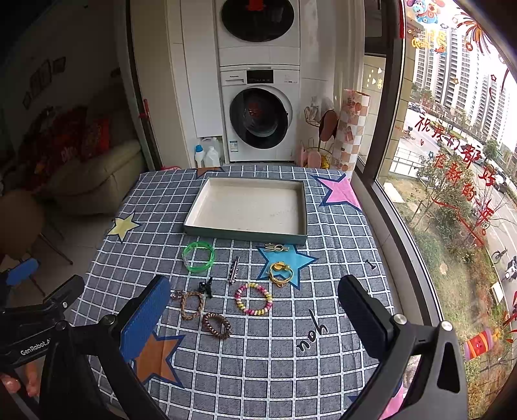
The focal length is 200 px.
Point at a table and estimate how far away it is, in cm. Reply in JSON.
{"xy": [290, 372], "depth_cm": 25.6}
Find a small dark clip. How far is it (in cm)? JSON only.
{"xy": [207, 287], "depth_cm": 36.3}
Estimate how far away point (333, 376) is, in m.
0.241
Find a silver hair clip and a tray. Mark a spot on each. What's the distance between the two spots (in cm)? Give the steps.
Silver hair clip: pixel (234, 269), depth ≈ 39.8 cm
Tray: pixel (300, 206), depth ≈ 52.5 cm
Difference in the image plane ≈ 21.7 cm
Depth difference = 52.5 - 39.8 = 12.7 cm
Distance = √(difference in the image plane² + depth difference²) = √(21.7² + 12.7²) = 25.1 cm
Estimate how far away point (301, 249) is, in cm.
43.4
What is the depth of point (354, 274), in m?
0.376
